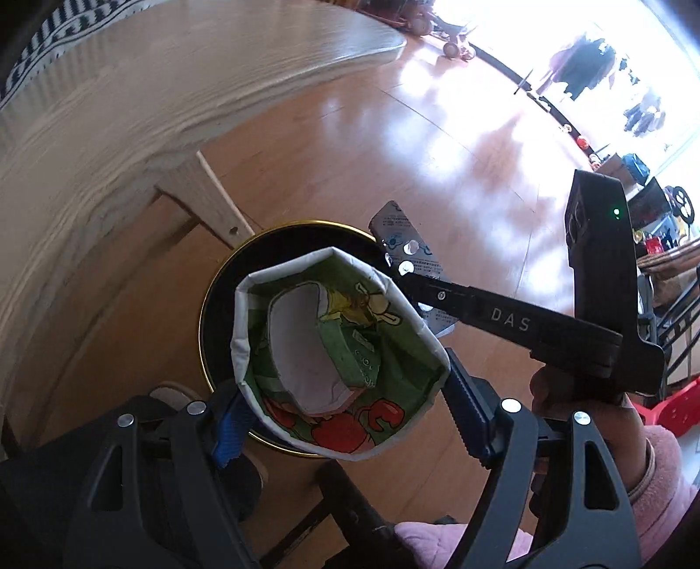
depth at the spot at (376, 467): 44.8cm
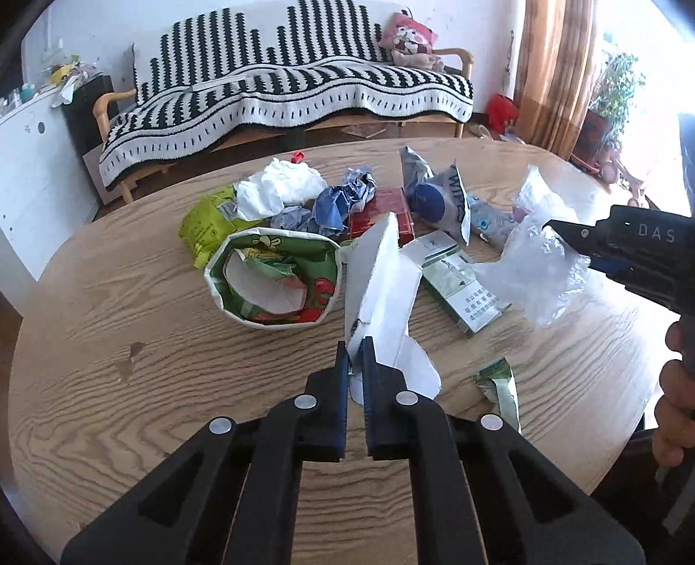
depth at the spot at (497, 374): 16.9cm
